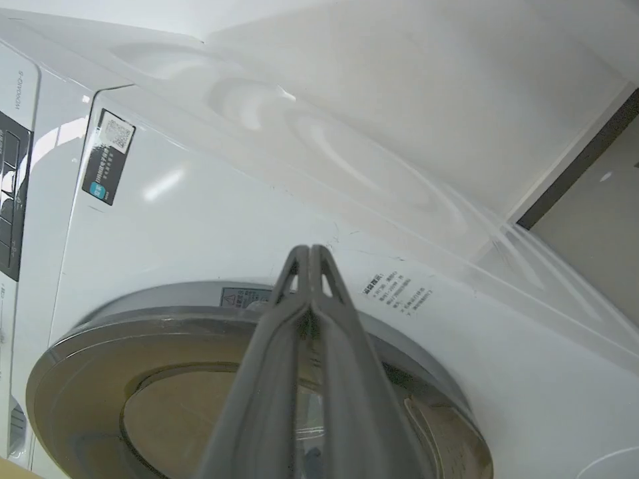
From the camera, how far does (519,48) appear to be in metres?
0.608

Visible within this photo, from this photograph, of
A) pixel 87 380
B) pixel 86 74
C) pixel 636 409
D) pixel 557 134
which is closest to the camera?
pixel 86 74

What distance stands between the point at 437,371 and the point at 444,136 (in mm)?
553

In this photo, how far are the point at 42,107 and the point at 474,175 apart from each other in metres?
0.748

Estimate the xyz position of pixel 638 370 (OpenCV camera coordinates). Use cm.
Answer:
(30.4, 12.5, 31.0)

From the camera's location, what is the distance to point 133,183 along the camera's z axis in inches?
8.75

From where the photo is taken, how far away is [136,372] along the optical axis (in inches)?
11.30

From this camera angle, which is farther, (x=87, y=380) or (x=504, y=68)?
(x=504, y=68)

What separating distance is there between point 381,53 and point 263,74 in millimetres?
236

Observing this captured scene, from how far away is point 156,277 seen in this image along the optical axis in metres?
0.262

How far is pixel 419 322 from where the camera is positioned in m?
0.271

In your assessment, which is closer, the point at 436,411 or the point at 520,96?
the point at 436,411

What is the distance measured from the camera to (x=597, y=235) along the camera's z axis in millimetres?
636

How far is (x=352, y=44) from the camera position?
62.2 centimetres

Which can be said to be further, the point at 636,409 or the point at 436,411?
the point at 636,409

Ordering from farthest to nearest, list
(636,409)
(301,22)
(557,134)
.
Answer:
1. (557,134)
2. (301,22)
3. (636,409)

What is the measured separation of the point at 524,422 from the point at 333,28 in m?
0.673

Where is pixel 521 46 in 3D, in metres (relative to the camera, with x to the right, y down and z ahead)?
(0.376, -0.359, 0.606)

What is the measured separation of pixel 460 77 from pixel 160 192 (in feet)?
2.079

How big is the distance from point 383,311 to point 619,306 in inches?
20.90

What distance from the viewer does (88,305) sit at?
28.7 cm

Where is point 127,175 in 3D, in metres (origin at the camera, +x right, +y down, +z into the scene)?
(-0.134, -0.044, 0.220)

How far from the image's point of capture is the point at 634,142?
0.645 m
